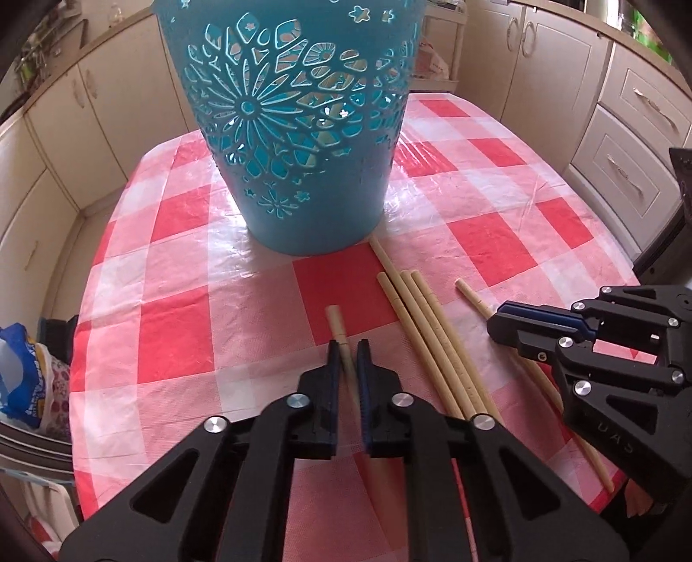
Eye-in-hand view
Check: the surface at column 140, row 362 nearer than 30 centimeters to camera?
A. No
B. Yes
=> B
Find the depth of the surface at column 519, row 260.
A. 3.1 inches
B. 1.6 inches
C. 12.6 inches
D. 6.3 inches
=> D
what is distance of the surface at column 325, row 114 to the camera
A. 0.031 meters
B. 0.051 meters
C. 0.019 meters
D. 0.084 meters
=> D
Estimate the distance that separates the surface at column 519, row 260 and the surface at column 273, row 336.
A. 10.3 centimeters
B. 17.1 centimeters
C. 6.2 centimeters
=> B
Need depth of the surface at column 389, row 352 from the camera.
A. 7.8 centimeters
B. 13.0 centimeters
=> B
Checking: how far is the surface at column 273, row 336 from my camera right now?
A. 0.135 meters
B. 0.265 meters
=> A
